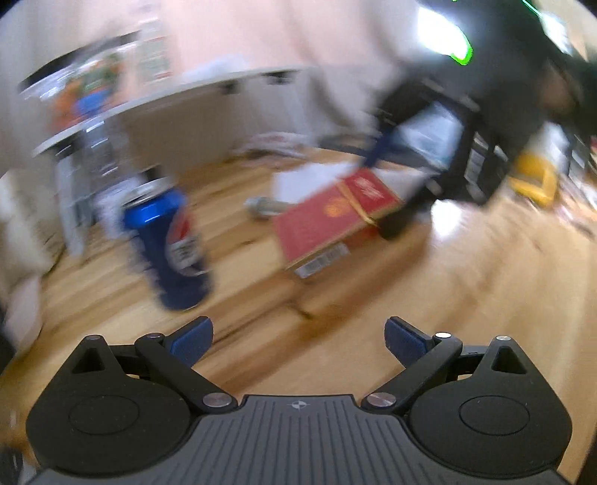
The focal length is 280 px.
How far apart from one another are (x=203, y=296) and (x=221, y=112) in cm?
55.9

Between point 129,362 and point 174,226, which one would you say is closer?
point 129,362

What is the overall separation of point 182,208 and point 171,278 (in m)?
0.058

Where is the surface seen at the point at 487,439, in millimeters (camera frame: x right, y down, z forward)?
(37, 37, 35)

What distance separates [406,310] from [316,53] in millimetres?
771

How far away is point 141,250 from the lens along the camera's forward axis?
0.640 feet

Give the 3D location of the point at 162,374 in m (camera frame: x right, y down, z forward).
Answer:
(-0.038, 0.034, 0.067)

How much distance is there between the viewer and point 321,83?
70.8 centimetres

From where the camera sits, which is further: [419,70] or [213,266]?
[213,266]

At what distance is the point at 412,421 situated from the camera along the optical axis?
47 millimetres

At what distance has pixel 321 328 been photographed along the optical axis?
0.207 metres

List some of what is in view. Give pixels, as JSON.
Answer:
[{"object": "small white folding table", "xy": [179, 93]}]

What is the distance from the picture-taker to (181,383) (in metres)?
0.064

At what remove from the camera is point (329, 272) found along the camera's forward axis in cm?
26.0

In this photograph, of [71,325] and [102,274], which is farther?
[102,274]

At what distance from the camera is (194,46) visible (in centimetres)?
49.9

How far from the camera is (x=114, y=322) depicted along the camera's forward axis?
23.7 cm

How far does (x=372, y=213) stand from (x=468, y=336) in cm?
12.0
